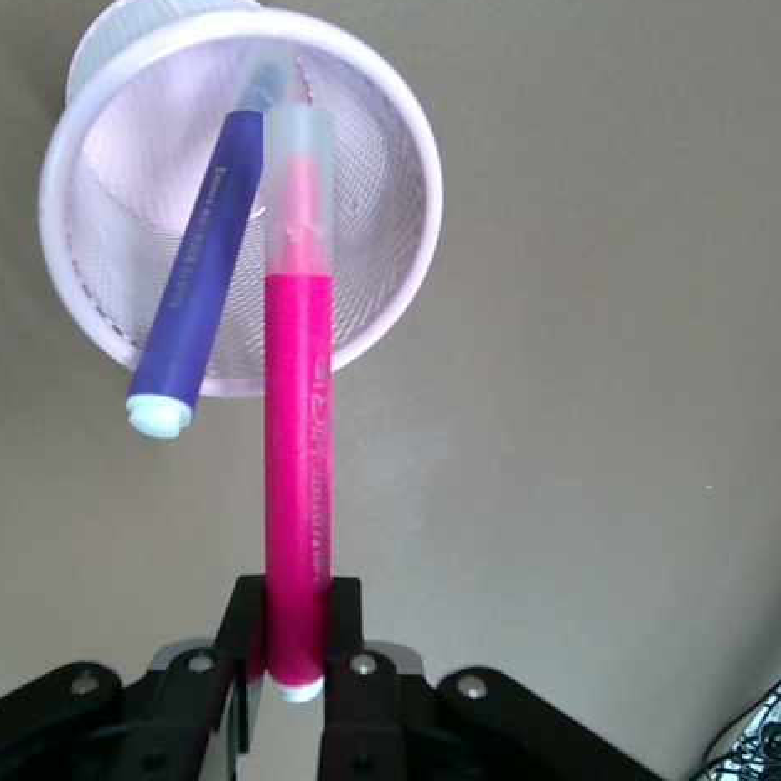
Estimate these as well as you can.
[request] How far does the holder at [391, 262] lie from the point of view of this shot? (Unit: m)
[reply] approx. 0.175 metres
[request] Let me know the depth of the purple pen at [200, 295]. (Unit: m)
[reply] approx. 0.154 metres
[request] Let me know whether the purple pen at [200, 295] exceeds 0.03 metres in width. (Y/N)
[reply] N
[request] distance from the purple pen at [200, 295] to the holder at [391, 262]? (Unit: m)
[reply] approx. 0.053 metres
